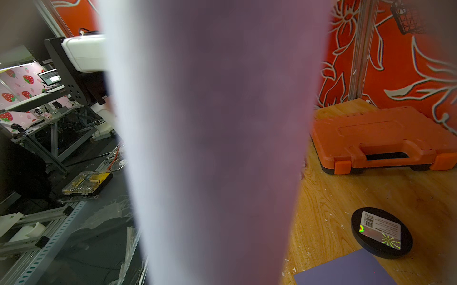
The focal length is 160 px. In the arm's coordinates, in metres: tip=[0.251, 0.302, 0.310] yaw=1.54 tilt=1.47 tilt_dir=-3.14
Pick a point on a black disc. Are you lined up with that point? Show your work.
Black disc: at (380, 233)
Spot straight below the gripper: below the image
Offset right in the image ≈ 0.226 m
Offset up in the image ≈ 0.111 m
Image right, in the arm's axes = (cos(yaw), sin(yaw)) = (cos(1.54), sin(1.54)) = (0.031, 1.000)
Image up, in the arm's axes = (-sin(yaw), cos(yaw)) = (-1.000, 0.031)
Move = offset right × image right + offset up × image up = 0.226 × (0.031, 1.000) + 0.111 × (-1.000, 0.031) = (-0.104, 0.229) m
New position = tip + move = (0.251, 0.302) + (-0.104, 0.229) = (0.147, 0.531) m
Distance to move = √((-0.104)² + 0.229²) = 0.252 m
Lined up (within 0.02 m)? 0.252 ≥ 0.02, so no
